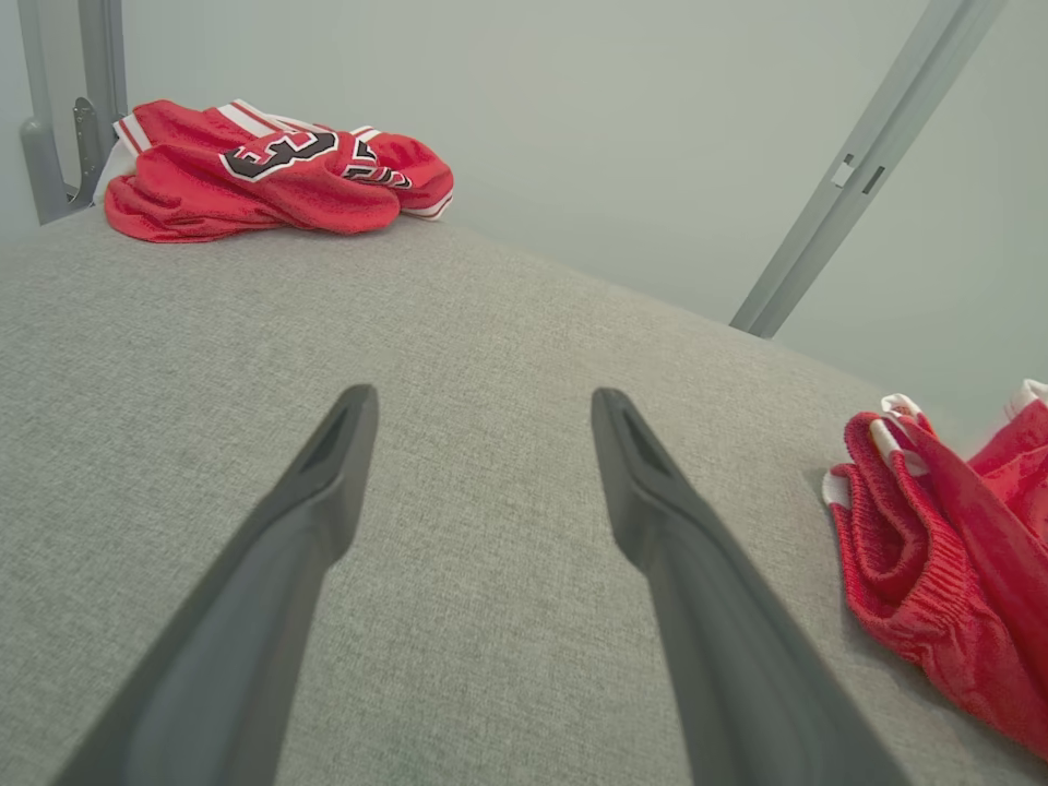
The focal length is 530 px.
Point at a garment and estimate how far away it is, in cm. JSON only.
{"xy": [242, 170], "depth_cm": 33.8}
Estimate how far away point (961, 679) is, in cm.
19.4
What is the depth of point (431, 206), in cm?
47.1
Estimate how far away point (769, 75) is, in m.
0.606
